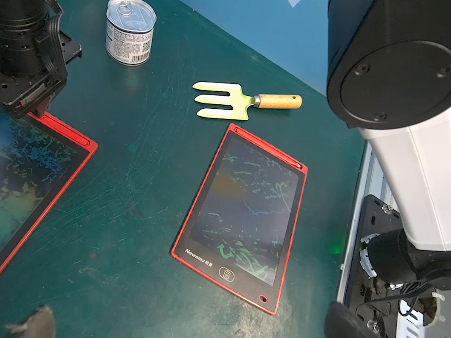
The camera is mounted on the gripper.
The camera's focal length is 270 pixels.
[request] Gripper pointing at the small silver tin can with under 4 cm of offset from its axis?
A) No
B) Yes
[reply] A
[request] Find the left/right offset of the wooden handle relative to the tips of the gripper.
A) right: 15.8 cm
B) left: 15.8 cm
[reply] A
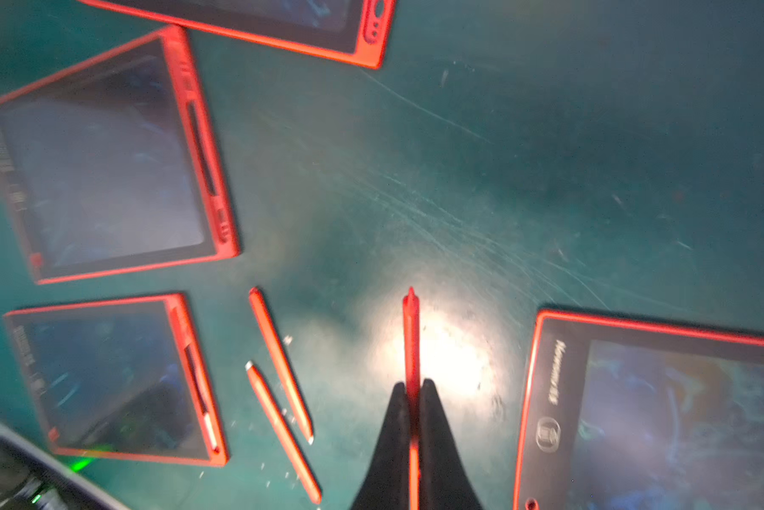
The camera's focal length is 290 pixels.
[request] Gripper pointing at the pen @ <410, 336> with under 1 cm of offset from its axis?
A) Yes
B) No
[reply] B
[request] Find the left/right offset of the tablet @ <661, 419> relative to the tips of the gripper.
A) left: 13.9 cm
B) right: 13.9 cm
[reply] B
